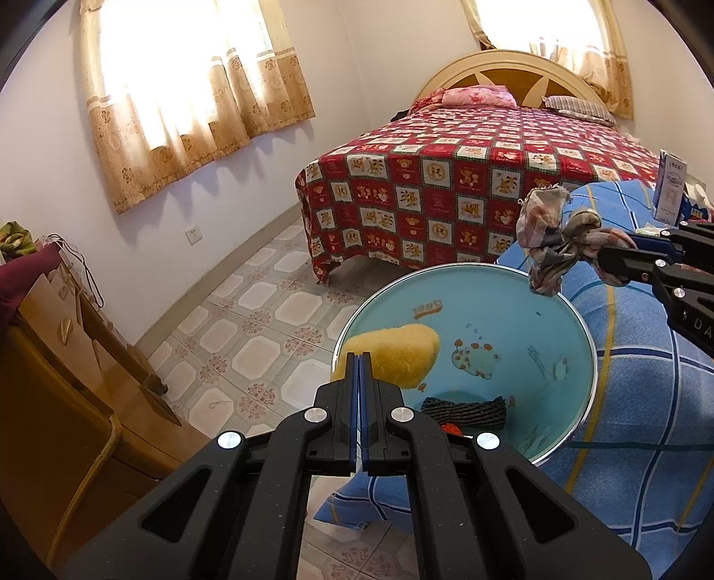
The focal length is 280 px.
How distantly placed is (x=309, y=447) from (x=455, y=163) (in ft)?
2.450

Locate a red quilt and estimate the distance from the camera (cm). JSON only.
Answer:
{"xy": [446, 188], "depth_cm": 70.9}

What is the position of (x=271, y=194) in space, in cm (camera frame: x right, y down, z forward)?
(-58.8, -67.7, 172.6)

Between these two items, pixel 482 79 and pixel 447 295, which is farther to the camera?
pixel 482 79

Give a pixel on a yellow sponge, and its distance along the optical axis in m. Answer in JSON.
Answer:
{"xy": [395, 354], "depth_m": 0.139}

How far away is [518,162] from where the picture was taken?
54.7 centimetres

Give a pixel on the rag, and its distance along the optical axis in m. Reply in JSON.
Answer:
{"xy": [557, 241], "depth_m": 0.143}

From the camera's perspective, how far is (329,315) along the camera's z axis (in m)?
1.136

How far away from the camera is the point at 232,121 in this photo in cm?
120.6

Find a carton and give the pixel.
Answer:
(672, 191)

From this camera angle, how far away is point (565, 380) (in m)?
0.190

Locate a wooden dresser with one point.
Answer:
(67, 357)

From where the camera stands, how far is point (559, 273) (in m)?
0.149

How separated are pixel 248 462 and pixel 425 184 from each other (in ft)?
2.614

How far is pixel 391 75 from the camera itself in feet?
6.734

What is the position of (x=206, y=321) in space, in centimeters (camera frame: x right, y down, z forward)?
(-78.6, 14.6, 128.0)

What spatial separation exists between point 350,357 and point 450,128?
1.159m

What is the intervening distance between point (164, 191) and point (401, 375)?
59.14 inches

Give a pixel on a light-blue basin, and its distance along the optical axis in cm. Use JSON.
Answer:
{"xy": [527, 307], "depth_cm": 24.9}

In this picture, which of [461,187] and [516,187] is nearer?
[516,187]

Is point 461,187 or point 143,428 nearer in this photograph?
point 143,428

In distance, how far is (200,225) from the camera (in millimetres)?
1339

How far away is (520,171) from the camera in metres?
0.557
